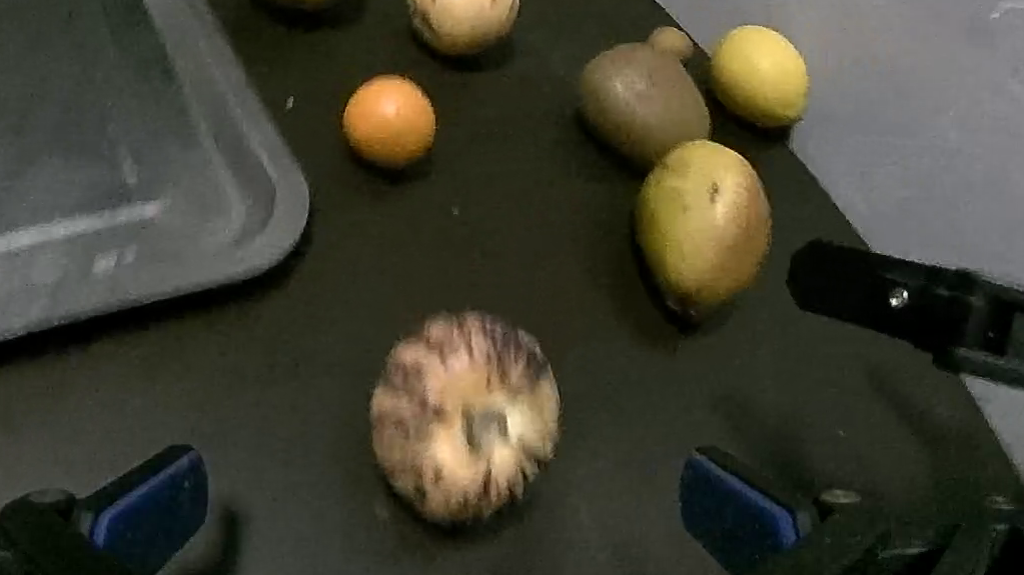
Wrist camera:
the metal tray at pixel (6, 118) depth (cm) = 25.0
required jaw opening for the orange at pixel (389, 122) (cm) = 3.6
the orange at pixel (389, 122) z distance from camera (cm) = 26.9
